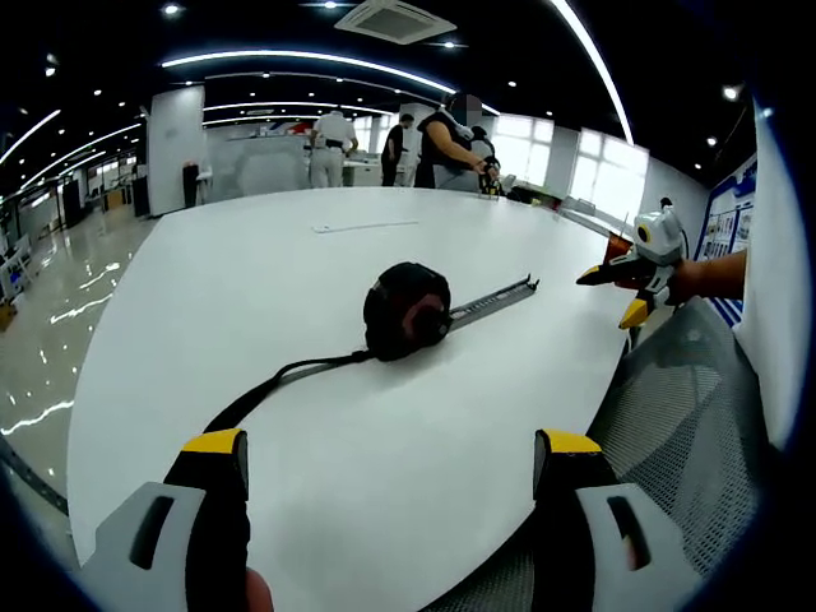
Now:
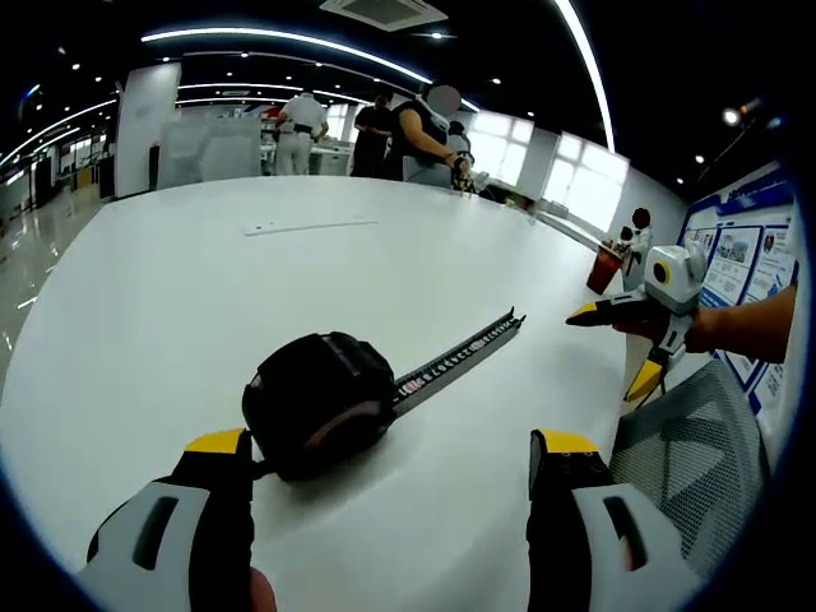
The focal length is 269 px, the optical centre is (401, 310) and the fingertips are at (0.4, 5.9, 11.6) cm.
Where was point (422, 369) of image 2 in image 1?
[465, 306]
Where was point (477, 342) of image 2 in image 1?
[502, 294]
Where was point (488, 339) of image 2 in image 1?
[510, 294]
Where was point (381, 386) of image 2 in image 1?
[445, 289]
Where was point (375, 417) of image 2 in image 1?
[440, 314]
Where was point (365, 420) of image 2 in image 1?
[434, 314]
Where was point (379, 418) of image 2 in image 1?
[441, 317]
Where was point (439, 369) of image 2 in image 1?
[476, 307]
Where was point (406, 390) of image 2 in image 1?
[455, 316]
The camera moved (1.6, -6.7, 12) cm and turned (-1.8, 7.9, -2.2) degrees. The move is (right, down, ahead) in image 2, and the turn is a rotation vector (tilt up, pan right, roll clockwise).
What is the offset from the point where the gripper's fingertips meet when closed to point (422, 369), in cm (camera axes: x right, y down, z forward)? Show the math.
Match in image 1: (465, 306)
Lens distortion: small
Without the rotation = (465, 306) rotated by (1.8, -7.9, 2.2) degrees = (427, 299)
Shift in y = 299 - 369 = -70 px
Pixels from centre = 299 - 310 = -11 px
Depth = (focal length × move down - pixels from centre × move ahead) / shift = (269 × (-6.7) - (-11) × 12) / (-70) = (-1802.3 - (-132)) / (-70) = -1670.3 / (-70) = 23.9 cm
Right of the camera = (x - centre x) × depth / focal length = (422 - 401) × 23.9 / 269 = 1.9 cm
Down from the camera = (y - centre y) × depth / focal length = (369 - 310) × 23.9 / 269 = 5.2 cm
From the fingertips = (right, down, depth) - fingertips = (1.9, 5.2, 23.9) - (0.4, 5.9, 11.6) = (1.5, -0.7, 12.3) cm
Between the fingers? no
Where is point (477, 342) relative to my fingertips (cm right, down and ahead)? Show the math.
Match in image 1: (502, 294)
Lens distortion: small
Without the rotation = (502, 294) rotated by (1.8, -7.9, 2.2) degrees = (462, 289)
Shift in y = 289 - 342 = -53 px
Pixels from centre = 289 - 310 = -21 px
Depth = (focal length × move down - pixels from centre × move ahead) / shift = (269 × (-6.7) - (-21) × 12) / (-53) = (-1802.3 - (-252)) / (-53) = -1550.3 / (-53) = 29.3 cm
Right of the camera ≈ 8.5 cm
Down from the camera ≈ 3.5 cm
From the fingertips = (right, down, depth) - fingertips = (8.5, 3.5, 29.3) - (0.4, 5.9, 11.6) = (8.1, -2.4, 17.7) cm
Between the fingers? no
